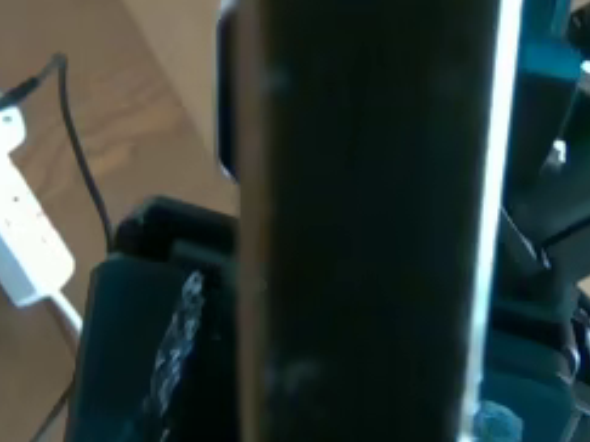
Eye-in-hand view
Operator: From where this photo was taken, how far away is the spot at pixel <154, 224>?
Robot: about 0.171 meters
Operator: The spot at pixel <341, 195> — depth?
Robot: about 0.047 meters
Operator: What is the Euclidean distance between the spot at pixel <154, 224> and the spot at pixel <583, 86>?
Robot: about 0.117 meters
